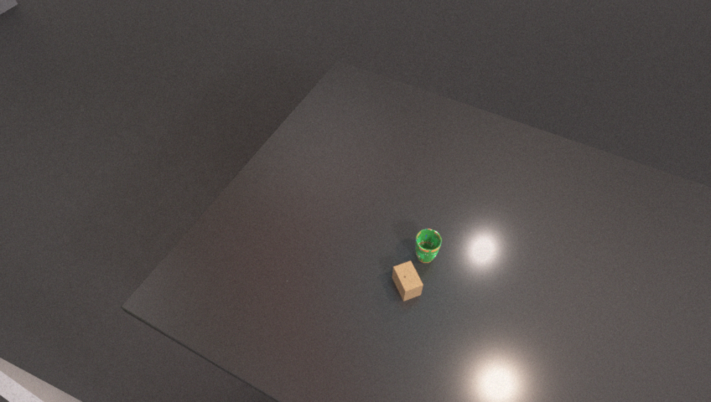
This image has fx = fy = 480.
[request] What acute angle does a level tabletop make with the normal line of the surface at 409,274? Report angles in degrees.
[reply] 89
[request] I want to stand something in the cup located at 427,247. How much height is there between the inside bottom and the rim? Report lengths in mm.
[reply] 66
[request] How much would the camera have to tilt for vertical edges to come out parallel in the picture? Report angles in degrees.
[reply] 54
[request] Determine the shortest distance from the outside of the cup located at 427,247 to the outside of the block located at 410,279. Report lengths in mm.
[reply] 29
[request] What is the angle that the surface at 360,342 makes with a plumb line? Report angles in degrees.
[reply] 90
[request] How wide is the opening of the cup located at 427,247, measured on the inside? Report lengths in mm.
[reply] 51
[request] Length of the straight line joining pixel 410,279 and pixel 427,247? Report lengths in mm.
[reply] 121
